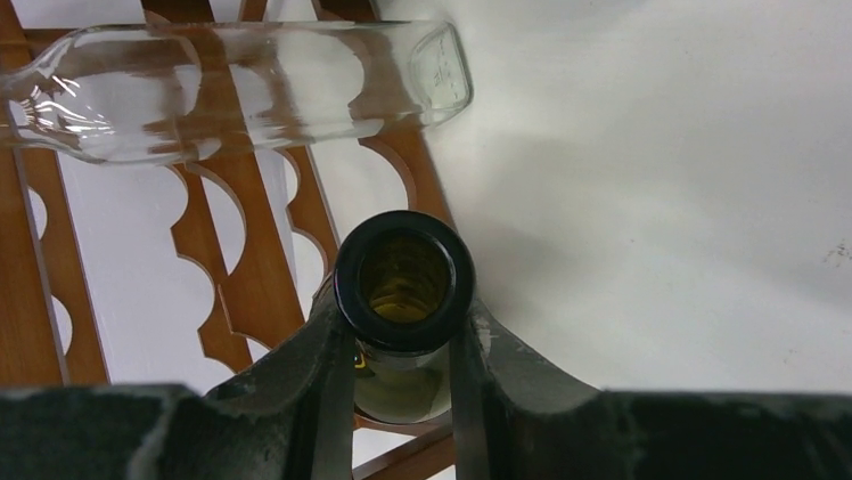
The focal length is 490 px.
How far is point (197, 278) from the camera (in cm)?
62.3
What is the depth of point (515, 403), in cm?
6.1
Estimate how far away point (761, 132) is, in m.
0.16
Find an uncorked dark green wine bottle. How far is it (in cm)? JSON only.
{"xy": [403, 278], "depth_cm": 12.7}
